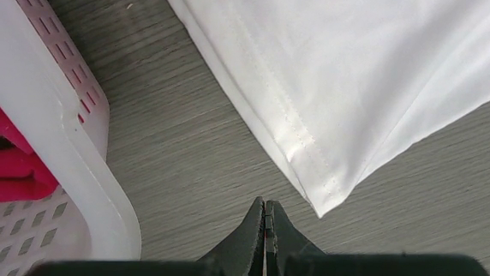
**If the gripper moves 4 cm in the direction it points, is it still short of the white cloth seen at 345,58, or not?**
Yes.

**Are my fingertips within 6 cm of the white basket seen at 52,97?**
No.

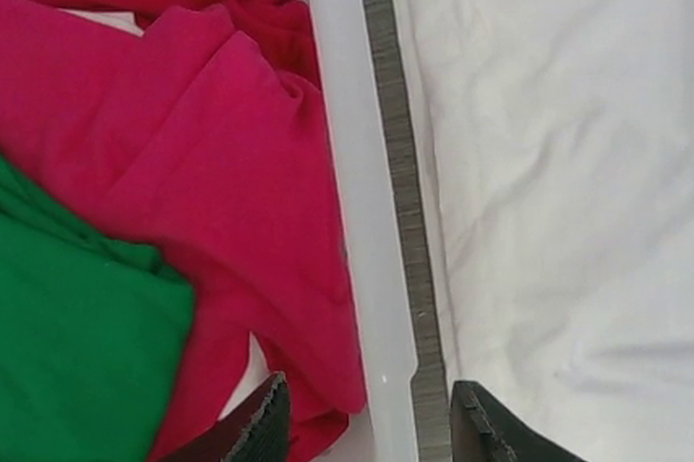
**If the gripper moves 8 cm in the direction it points, is it still short of the white cloth seen at 659,109, or not?**
Yes.

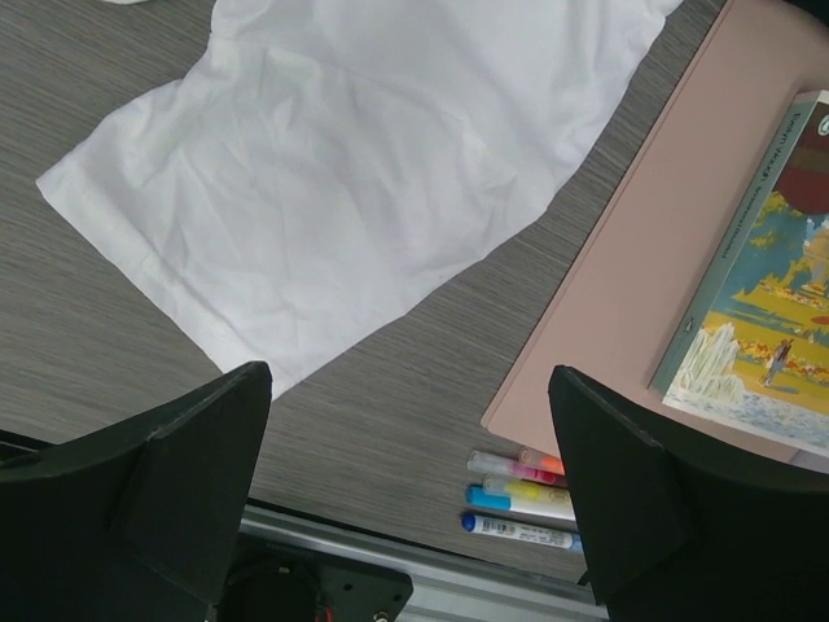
**If the gripper moves 20 cm in the direction it points, is it still short of the book, or not?**
No.

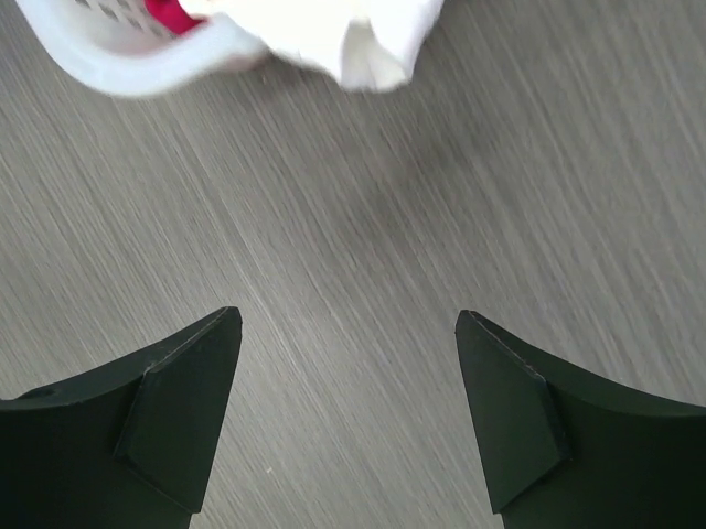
**If the gripper moves 3.4 cm in the direction it points, is it still short of the cloth seen at 366,43, or not?**
Yes.

